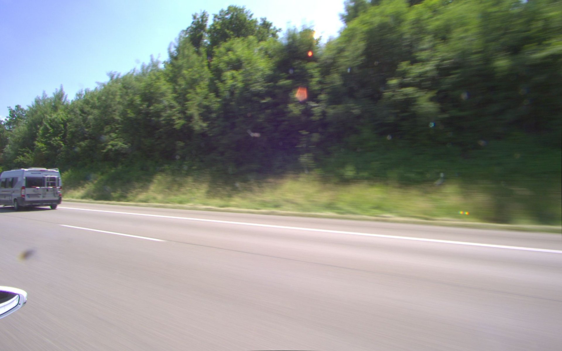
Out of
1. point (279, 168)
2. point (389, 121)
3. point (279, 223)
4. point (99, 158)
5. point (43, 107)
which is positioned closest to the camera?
point (279, 223)

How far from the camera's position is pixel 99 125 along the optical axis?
42.4 metres

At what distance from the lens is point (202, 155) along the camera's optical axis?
28.8 metres

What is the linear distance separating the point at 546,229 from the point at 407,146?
34.3 feet

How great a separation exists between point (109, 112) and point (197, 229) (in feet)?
124

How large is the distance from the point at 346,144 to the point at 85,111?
51.1 m

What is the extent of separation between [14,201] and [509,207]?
26.9 meters

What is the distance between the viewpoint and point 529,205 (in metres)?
12.2

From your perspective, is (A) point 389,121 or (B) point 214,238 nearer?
(B) point 214,238

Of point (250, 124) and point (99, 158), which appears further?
point (99, 158)

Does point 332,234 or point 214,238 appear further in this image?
point 332,234

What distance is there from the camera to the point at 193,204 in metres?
20.2

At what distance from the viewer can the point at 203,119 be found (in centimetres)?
3012

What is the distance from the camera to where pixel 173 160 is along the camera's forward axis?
31.6m

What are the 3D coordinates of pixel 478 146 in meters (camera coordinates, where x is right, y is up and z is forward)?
(11.51, 1.93, 16.76)

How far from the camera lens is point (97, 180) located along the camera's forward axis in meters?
33.6

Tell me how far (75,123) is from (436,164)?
1975 inches

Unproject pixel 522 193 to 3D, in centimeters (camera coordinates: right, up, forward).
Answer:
(1067, -53, 1271)

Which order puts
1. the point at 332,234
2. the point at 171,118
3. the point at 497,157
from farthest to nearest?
the point at 171,118, the point at 497,157, the point at 332,234

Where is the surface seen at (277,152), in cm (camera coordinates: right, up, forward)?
(-30, 224, 2346)

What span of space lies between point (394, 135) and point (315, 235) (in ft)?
47.4

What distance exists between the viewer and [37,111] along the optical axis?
6250 cm

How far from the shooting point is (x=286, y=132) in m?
23.1
